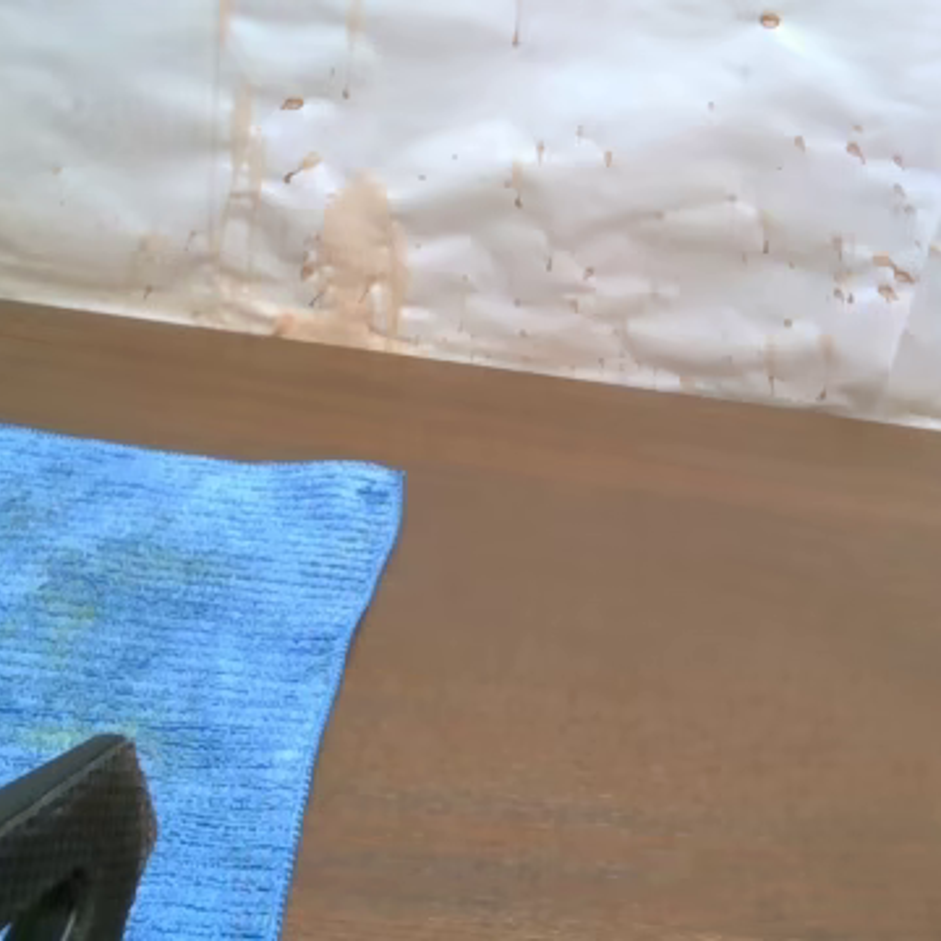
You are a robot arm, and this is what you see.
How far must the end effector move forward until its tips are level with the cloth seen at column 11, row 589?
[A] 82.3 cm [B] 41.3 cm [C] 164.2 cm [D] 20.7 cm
[D]
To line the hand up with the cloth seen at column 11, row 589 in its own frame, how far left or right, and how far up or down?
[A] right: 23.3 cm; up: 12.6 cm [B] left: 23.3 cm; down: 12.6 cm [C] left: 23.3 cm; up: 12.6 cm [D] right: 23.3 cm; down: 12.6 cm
[B]
